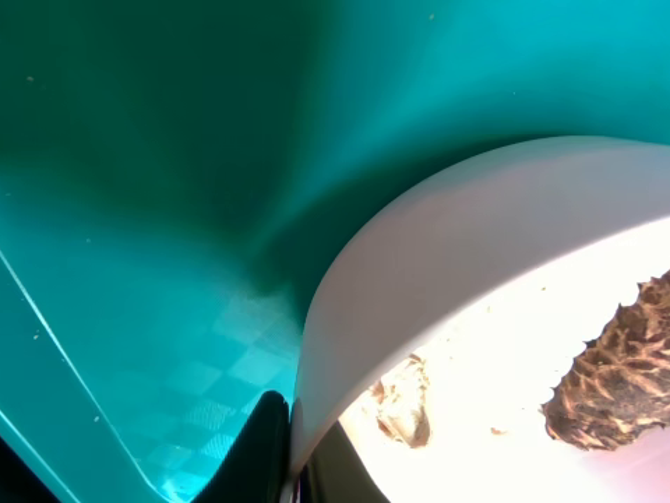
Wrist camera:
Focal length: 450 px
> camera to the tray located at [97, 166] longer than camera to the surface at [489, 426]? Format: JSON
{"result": false}
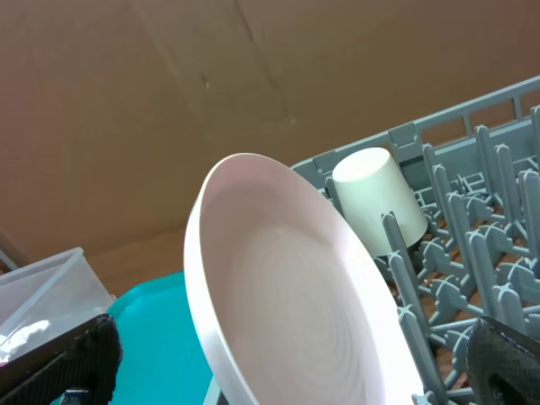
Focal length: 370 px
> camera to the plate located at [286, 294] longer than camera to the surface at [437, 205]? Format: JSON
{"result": false}
